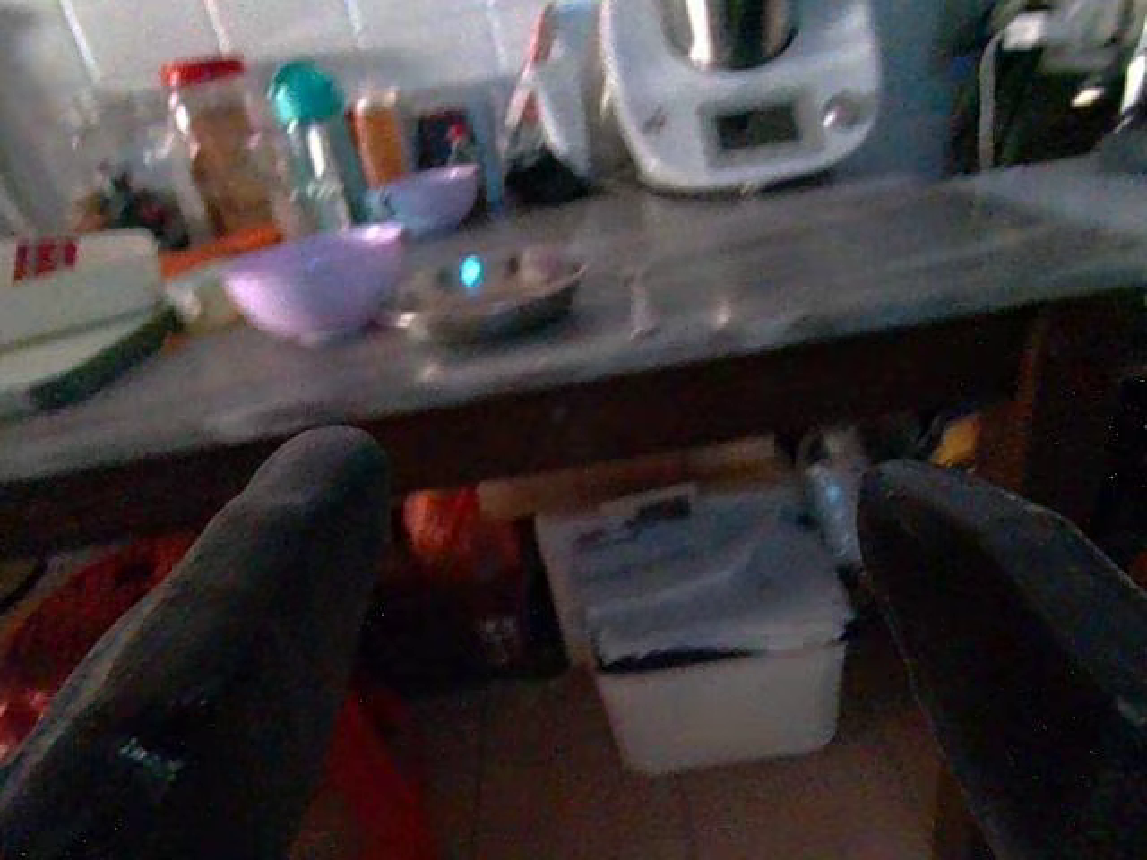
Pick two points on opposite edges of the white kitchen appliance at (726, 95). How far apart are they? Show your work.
True size ≈ 28.2 cm
Endpoints: (610, 95), (877, 95)
Size in the image = 877 − 610 = 267 px
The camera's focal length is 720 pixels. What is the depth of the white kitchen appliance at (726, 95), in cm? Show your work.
Distance = focal length × true size ÷ size in the image = 720 × 28.2 ÷ 267 = 76.0 cm
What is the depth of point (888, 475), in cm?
9.7
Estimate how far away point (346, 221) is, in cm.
73.3
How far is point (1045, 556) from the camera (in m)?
0.070
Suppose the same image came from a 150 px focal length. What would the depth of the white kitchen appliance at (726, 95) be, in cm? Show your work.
Distance = focal length × true size ÷ size in the image = 150 × 28.2 ÷ 267 = 15.8 cm
